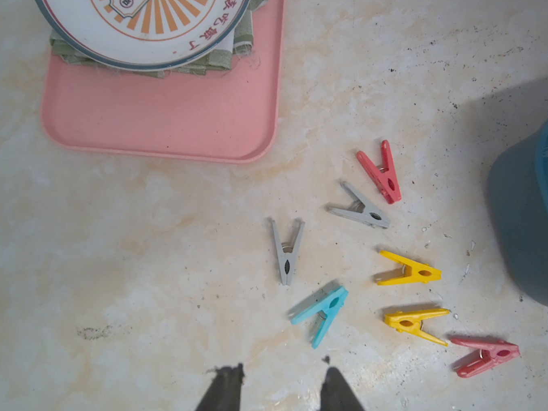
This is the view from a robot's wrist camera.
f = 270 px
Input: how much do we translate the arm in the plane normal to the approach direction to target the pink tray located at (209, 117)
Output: Left by 5.9 centimetres, up by 5.1 centimetres.
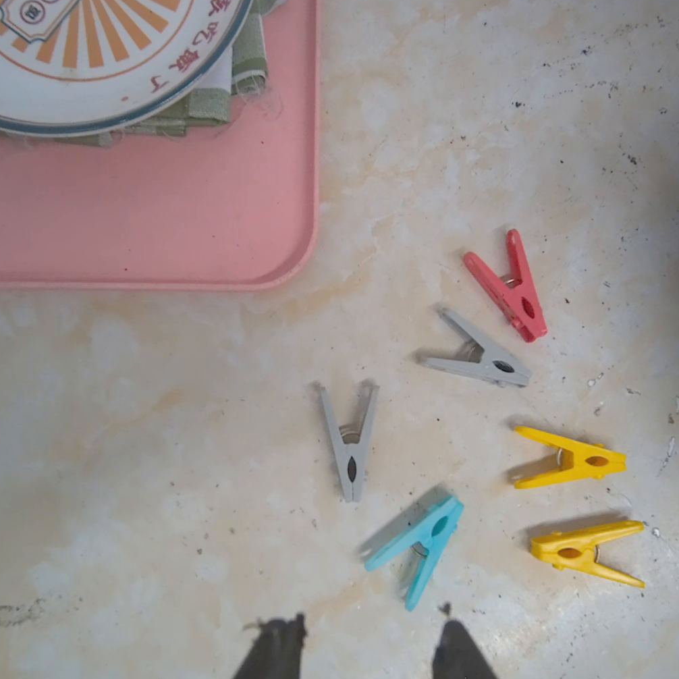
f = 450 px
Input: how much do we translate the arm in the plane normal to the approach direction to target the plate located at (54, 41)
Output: Left by 15.3 centimetres, up by 12.6 centimetres.
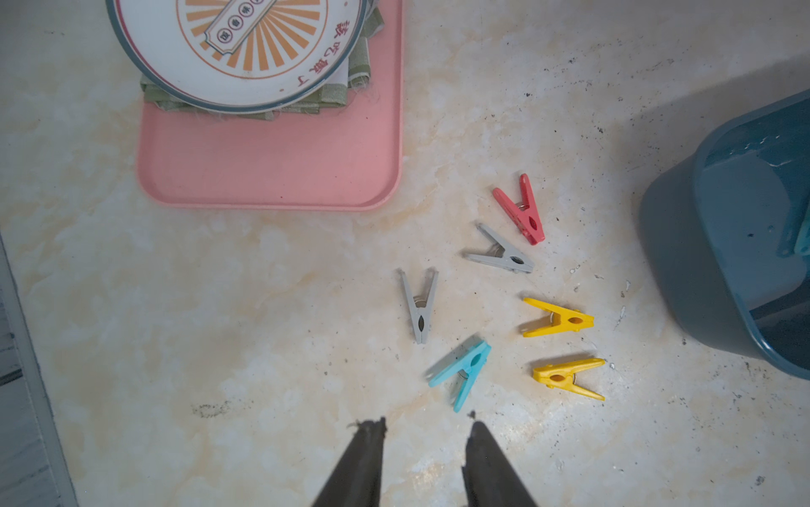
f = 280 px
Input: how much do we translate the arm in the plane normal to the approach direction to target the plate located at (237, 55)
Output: Left by 14.6 centimetres, up by 12.8 centimetres.
